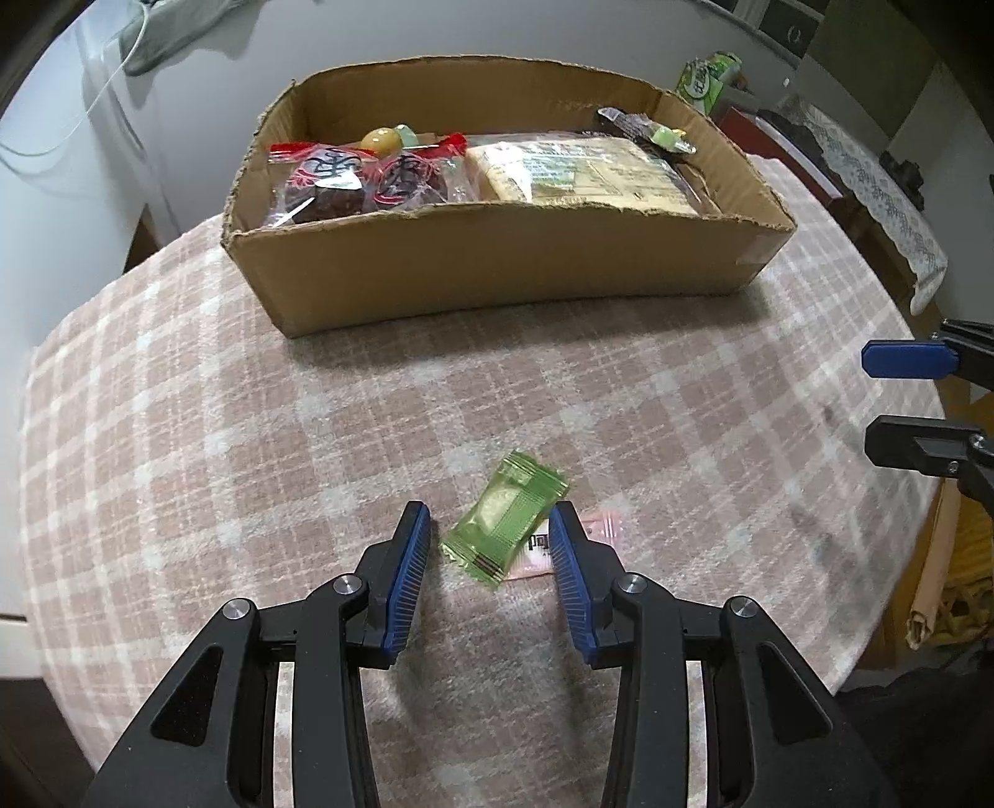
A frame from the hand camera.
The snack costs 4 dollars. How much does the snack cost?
4 dollars
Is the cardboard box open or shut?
Open
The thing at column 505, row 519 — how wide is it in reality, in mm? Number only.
23
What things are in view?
Cardboard box, wrapped snacks, green packet, pink packet, plaid cloth, gripper
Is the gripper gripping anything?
No, its jaws are open
